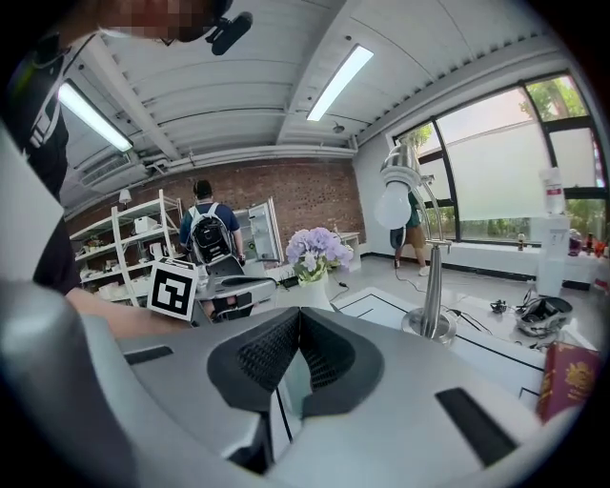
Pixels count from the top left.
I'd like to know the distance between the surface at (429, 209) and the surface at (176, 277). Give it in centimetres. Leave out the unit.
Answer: 334
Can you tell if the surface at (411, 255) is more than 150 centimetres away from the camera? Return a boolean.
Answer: true
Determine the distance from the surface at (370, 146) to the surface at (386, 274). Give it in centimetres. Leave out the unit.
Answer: 275
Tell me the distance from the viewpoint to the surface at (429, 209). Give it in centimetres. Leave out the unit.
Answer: 220
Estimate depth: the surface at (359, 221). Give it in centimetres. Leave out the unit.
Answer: 345
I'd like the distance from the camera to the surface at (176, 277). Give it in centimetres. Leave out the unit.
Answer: 15
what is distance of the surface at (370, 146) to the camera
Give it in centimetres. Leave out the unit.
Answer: 274
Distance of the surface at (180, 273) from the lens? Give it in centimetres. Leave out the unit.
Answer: 15
